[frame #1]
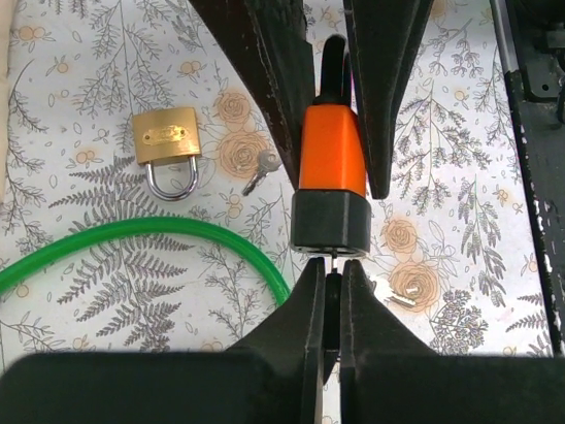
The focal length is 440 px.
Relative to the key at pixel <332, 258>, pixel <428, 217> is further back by 22.0 cm.
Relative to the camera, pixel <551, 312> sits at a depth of 33.8 cm.
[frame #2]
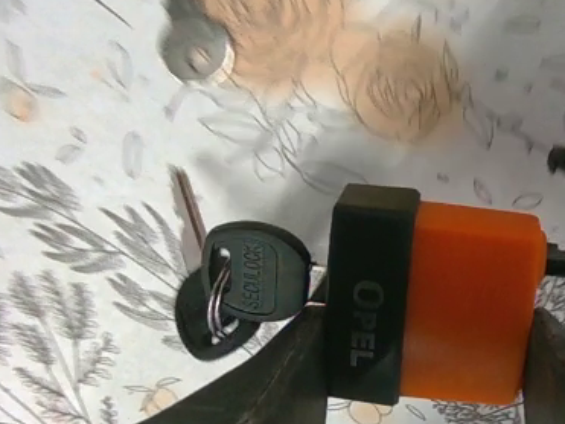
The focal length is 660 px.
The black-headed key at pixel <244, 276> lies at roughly 14.3 cm from the camera.
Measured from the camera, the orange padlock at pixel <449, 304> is 12.4 cm away.
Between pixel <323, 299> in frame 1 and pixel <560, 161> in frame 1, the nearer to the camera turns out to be pixel <323, 299> in frame 1.
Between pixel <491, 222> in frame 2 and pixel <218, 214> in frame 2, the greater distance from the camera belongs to pixel <218, 214> in frame 2.
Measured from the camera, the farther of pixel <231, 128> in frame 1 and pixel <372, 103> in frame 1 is pixel <231, 128> in frame 1.
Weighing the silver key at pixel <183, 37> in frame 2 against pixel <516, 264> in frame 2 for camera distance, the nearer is pixel <516, 264> in frame 2.
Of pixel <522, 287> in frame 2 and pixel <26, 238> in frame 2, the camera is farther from pixel <26, 238> in frame 2.
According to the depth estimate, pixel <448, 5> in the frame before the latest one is 39.3 cm from the camera.
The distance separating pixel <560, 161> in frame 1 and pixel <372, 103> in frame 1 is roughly 32.4 cm.
